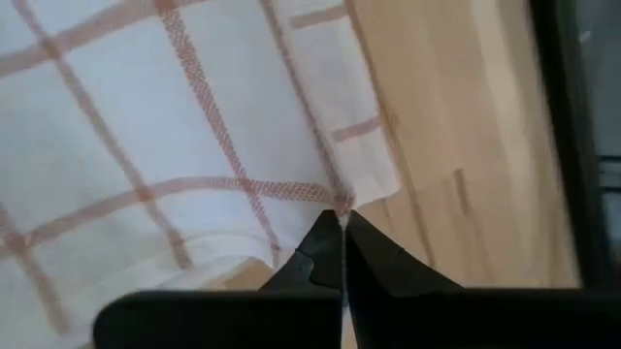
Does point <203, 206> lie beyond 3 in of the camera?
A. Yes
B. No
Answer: A
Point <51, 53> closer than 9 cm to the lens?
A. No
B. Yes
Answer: A
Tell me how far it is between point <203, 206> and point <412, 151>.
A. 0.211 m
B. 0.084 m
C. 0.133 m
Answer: C
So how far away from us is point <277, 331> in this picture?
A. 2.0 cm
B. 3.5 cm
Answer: B
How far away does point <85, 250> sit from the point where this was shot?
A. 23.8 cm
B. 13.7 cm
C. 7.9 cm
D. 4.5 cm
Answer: B
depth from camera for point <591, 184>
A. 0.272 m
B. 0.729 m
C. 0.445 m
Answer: A
